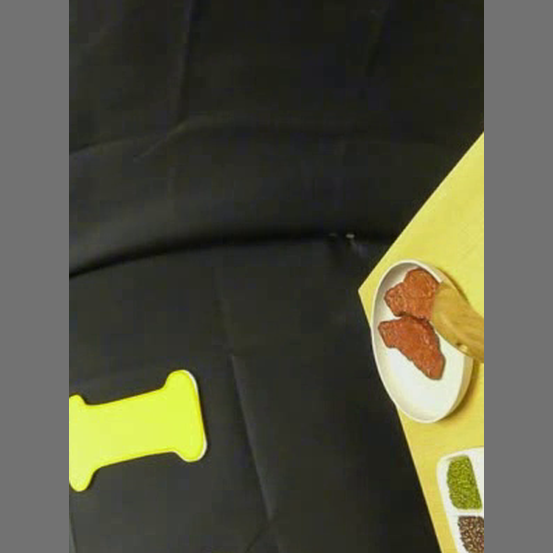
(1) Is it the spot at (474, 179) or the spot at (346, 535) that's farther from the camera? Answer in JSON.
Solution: {"result": "spot at (346, 535)"}
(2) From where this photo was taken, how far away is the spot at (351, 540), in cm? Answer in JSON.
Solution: {"result_cm": 62.4}
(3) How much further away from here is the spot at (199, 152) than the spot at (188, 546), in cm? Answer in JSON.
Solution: {"result_cm": 22.9}
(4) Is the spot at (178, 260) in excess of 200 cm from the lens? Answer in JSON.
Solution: {"result": false}
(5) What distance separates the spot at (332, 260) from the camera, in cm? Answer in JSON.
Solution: {"result_cm": 97.0}
